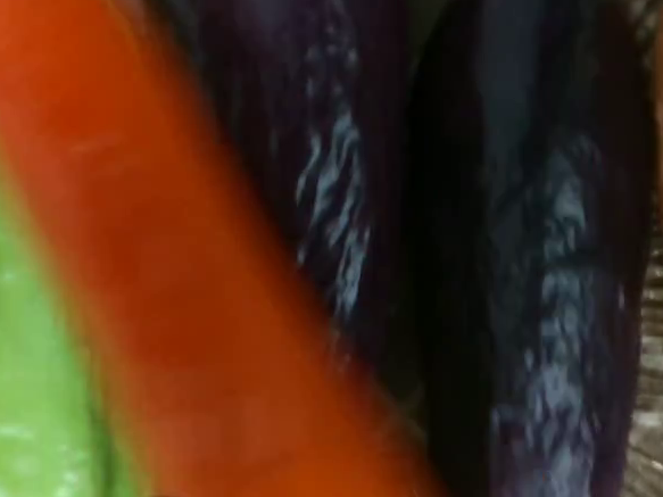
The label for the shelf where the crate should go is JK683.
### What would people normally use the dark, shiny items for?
Cooking and eating

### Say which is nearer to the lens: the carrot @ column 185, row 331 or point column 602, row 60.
the carrot @ column 185, row 331

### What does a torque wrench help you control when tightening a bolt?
How much turning force is applied

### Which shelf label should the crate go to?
The crate should go to the shelf labelled JK683.

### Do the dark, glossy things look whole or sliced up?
They look whole

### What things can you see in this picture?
Two eggplants, a long orange-red item, something bright green

